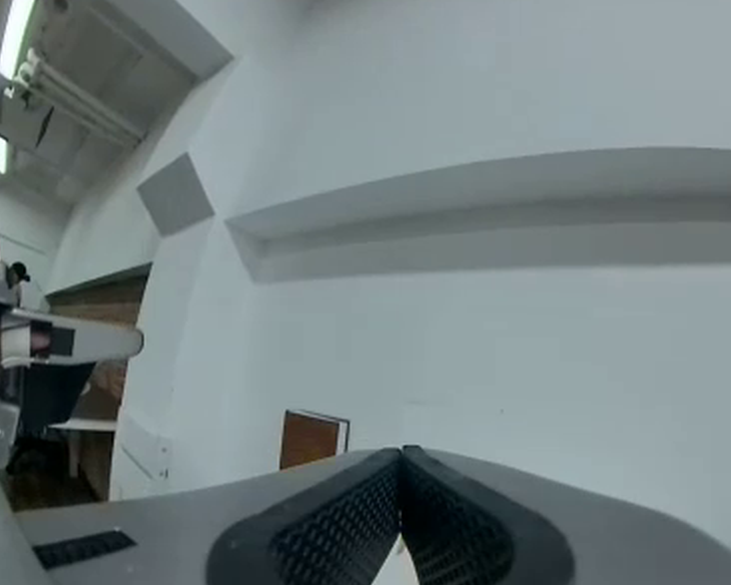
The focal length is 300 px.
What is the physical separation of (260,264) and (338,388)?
50.0cm

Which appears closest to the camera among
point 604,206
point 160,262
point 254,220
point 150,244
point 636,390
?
point 636,390

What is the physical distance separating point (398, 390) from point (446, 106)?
2.008 ft

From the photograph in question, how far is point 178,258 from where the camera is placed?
894 millimetres

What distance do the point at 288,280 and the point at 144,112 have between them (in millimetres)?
3002

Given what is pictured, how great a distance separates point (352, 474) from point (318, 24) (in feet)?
5.510

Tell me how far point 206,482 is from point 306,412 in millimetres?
402

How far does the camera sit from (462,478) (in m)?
0.078

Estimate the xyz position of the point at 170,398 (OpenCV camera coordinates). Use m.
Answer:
(-0.507, 0.268, 0.699)

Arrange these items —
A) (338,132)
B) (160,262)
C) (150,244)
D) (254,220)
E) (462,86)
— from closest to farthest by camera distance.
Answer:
(462,86), (338,132), (254,220), (160,262), (150,244)

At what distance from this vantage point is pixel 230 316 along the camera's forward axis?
87.0 centimetres

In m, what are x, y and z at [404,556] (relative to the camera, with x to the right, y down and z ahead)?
(0.056, 0.460, 0.422)

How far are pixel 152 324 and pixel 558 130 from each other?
116.2 centimetres

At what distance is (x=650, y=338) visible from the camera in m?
0.392

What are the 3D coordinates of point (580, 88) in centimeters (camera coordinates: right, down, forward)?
(40.0, -39.7, 42.9)

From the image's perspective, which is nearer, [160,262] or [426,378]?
[426,378]

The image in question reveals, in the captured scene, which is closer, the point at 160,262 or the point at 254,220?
the point at 254,220

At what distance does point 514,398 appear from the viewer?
19.25 inches

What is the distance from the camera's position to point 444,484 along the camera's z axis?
2.99 inches

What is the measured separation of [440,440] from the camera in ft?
1.748

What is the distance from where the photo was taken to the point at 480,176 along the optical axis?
528mm

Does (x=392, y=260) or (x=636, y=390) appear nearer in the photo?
(x=636, y=390)

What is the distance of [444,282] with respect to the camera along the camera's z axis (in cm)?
62.7
